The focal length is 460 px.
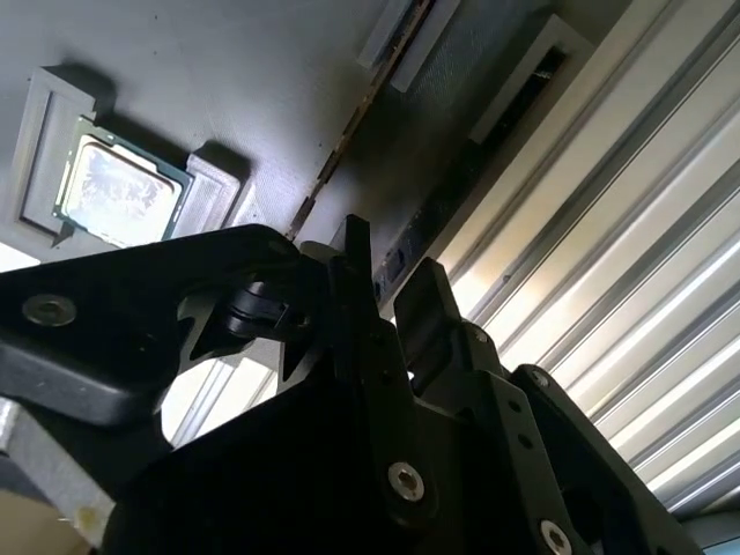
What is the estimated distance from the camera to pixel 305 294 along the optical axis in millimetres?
109

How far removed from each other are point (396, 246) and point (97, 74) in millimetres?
109

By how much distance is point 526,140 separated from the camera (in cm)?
15.4

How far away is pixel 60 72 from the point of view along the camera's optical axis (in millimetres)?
134

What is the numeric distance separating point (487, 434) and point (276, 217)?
10.5cm

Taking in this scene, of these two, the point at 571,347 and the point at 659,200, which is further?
the point at 571,347

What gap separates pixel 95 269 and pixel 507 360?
16.5cm

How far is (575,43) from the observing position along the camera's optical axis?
11.3 cm

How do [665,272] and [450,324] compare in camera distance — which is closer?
[450,324]

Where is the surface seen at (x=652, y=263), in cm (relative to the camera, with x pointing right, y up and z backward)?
(11.0, 0.5, -17.6)

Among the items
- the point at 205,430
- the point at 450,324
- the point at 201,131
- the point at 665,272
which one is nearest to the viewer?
the point at 450,324

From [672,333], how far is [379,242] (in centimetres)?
13.2

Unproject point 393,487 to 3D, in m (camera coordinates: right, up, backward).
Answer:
(0.003, -0.028, -0.060)

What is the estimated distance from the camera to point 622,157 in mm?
157

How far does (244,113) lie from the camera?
14.3cm

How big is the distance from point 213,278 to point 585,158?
13.2 centimetres

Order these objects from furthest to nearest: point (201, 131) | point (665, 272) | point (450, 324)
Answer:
1. point (665, 272)
2. point (201, 131)
3. point (450, 324)

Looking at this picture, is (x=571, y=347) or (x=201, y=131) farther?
(x=571, y=347)

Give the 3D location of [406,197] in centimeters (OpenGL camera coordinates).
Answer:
(1.3, 2.7, -15.5)

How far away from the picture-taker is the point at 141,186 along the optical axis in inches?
5.67

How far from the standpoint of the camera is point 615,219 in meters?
0.168

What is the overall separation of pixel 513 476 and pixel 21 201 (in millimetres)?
168

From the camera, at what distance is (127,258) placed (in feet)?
0.275
